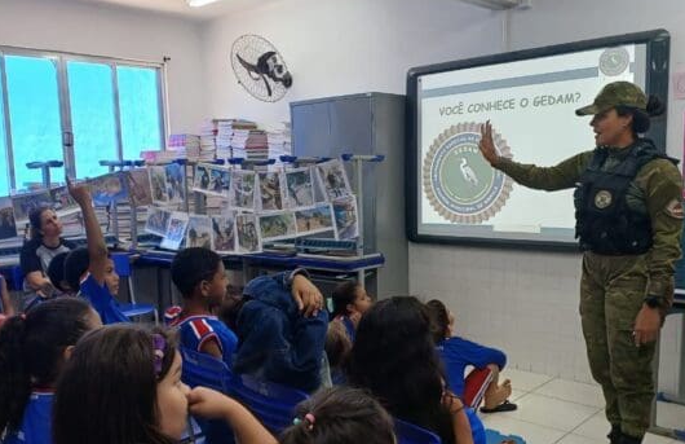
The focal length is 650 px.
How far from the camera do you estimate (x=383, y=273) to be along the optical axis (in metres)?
4.63

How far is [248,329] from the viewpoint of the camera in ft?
6.21

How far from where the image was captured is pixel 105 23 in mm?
6195

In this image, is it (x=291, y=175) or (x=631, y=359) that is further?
(x=291, y=175)

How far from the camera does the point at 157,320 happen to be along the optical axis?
16.0 ft

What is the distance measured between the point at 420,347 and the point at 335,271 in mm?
2394

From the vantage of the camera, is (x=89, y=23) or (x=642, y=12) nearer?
(x=642, y=12)

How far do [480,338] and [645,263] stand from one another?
6.78 ft

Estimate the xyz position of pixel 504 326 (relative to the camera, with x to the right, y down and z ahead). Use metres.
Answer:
(1.09, 0.71, 4.38)

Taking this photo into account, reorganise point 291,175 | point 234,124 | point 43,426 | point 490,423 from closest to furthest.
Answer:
point 43,426, point 490,423, point 291,175, point 234,124

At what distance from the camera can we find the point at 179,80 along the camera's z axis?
6.71 meters

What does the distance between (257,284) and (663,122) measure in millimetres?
2694

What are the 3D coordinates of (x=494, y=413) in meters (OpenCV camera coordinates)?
(0.83, 1.05, 3.56)

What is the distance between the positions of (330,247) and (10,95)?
3.55m

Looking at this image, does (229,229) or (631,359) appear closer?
(631,359)

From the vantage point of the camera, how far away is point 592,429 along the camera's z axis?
3.31 m

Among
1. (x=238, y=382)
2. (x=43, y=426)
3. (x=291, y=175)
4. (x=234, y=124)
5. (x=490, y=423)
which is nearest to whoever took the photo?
(x=43, y=426)

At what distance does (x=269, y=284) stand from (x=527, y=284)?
2660 millimetres

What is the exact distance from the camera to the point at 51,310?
1.62m

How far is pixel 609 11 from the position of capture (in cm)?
384

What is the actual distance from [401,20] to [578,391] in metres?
2.89

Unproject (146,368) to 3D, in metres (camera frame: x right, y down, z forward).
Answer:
(-0.33, 0.25, 1.10)

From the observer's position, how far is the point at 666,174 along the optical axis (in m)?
2.50
